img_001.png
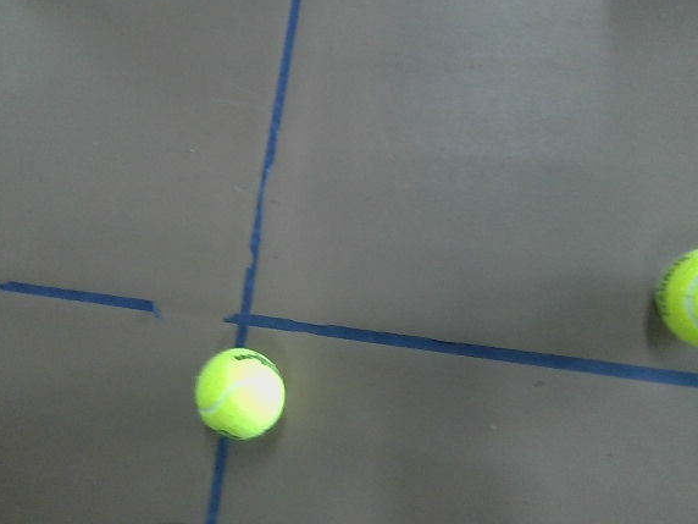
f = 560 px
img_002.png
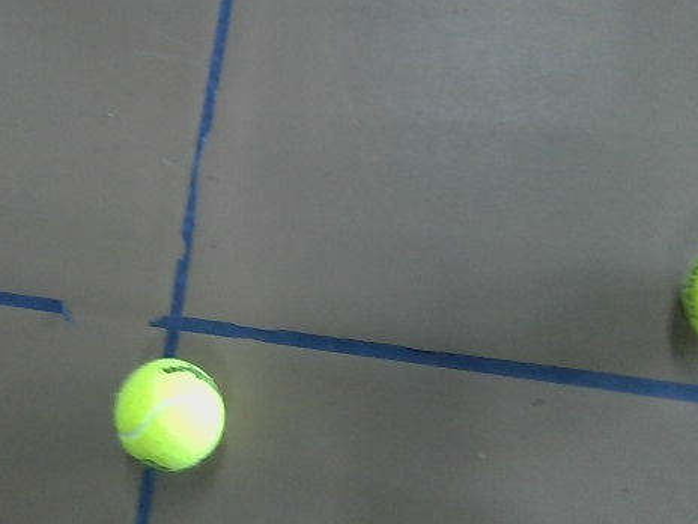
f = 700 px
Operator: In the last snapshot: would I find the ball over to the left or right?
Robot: left
